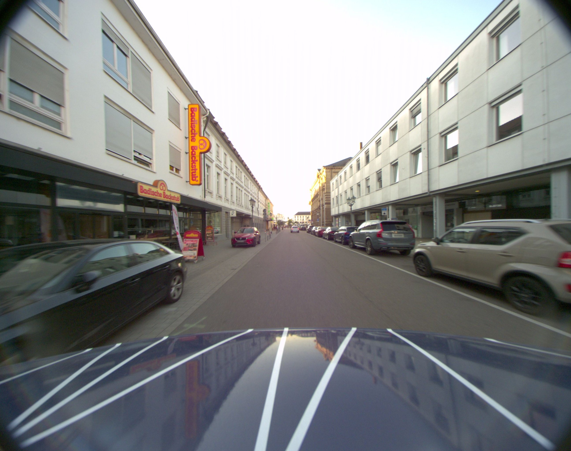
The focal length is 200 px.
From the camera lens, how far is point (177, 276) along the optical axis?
4.25m

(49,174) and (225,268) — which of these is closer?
(49,174)

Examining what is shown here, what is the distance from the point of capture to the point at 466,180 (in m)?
11.2

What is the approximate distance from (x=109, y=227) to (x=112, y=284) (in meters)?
6.99

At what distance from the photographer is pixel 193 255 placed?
340 inches

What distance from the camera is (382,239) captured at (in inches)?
356

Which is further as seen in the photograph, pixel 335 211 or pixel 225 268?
pixel 335 211

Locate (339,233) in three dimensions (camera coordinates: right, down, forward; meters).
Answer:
(4.45, 0.45, 17.01)

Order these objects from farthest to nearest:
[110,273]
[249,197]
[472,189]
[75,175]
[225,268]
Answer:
[249,197]
[472,189]
[225,268]
[75,175]
[110,273]

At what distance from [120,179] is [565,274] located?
12.4m

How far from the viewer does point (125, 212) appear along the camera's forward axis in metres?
8.92

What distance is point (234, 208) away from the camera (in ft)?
87.7

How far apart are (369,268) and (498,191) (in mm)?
11487

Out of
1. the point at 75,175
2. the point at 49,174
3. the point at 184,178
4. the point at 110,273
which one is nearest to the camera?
the point at 110,273

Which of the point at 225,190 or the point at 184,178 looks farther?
the point at 225,190

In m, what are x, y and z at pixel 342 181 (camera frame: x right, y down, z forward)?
(10.24, -8.38, 36.50)

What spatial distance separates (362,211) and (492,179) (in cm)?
2134

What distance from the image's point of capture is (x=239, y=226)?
38.0 metres

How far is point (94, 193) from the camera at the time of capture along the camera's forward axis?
645 centimetres

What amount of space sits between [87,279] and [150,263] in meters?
0.89

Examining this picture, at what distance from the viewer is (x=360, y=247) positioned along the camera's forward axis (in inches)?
450

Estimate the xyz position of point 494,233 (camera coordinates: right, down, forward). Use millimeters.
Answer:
(4163, 122, 4025)

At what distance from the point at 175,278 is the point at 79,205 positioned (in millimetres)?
5912
